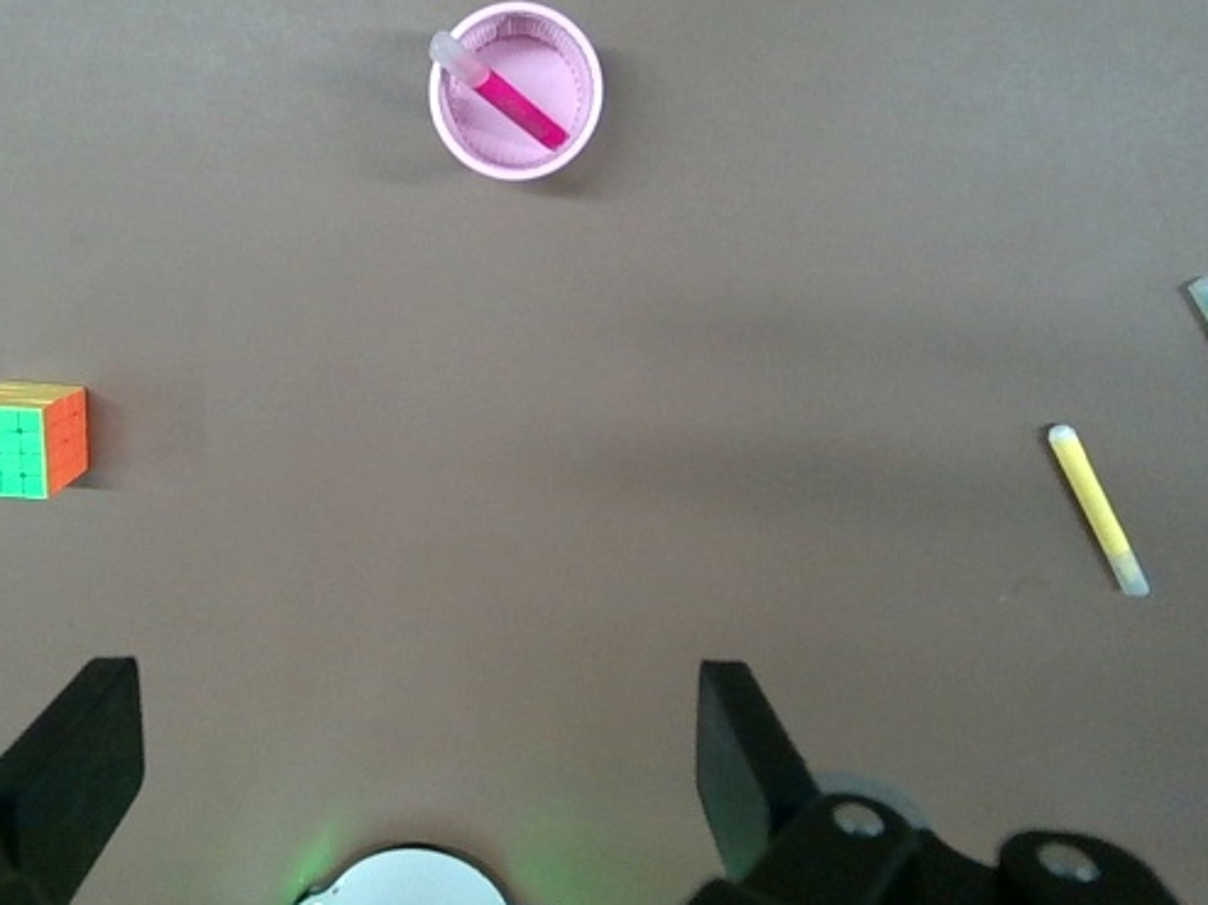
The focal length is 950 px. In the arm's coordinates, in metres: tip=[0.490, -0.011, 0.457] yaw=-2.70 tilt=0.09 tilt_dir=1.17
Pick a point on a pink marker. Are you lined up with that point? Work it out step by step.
Pink marker: at (448, 50)
Spot straight below the gripper: (509, 352)
Gap right in the image ~ -0.024 m
Gap up in the image ~ 0.171 m
Image right, in the arm's axes = (cos(yaw), sin(yaw)) = (cos(-2.70), sin(-2.70)) = (-0.904, -0.427)
Image up, in the arm's axes = (-sin(yaw), cos(yaw)) = (0.427, -0.904)
Move = gap right * image right + gap up * image up = -0.024 * (-0.904, -0.427) + 0.171 * (0.427, -0.904) = (0.095, -0.144) m
New position = tip + move = (0.490, -0.011) + (0.095, -0.144) = (0.585, -0.155) m
Length of the move = sqrt(0.095**2 + (-0.144)**2) = 0.173 m
Lined up (within 0.02 m)? 0.173 >= 0.02, so no
